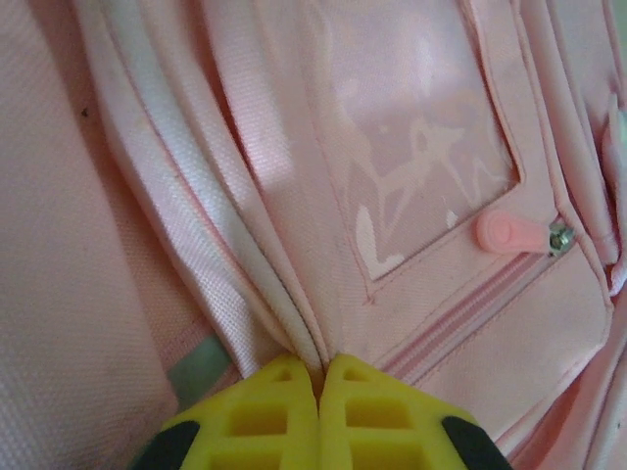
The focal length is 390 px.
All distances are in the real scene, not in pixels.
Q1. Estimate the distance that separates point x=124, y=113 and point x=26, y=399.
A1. approx 52mm

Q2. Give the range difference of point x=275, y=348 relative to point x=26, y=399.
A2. My estimate is 27mm.

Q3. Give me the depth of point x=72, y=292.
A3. About 69mm from the camera.

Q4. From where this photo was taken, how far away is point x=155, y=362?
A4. Point x=155, y=362 sits about 80mm away.

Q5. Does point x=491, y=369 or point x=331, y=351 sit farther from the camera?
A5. Point x=491, y=369 is more distant.

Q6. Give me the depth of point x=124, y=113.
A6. It's 72mm away.

